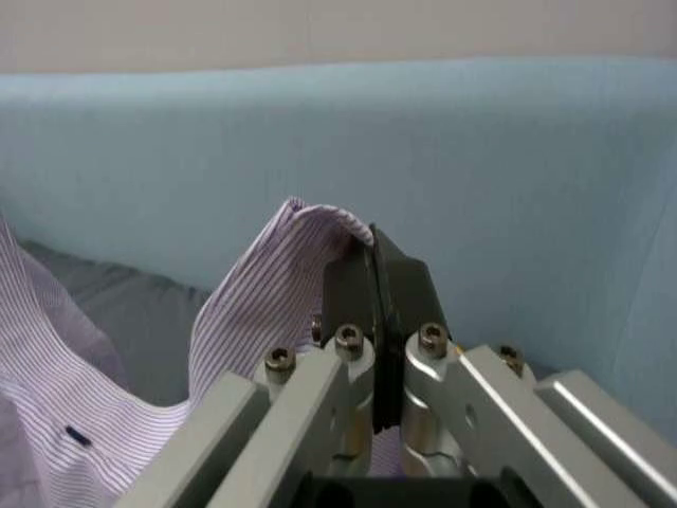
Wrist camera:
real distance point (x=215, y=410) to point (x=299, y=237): 7 cm
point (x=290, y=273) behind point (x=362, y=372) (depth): 5 cm
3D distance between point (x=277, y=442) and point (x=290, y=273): 8 cm
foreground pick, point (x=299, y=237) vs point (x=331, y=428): Point (x=331, y=428)
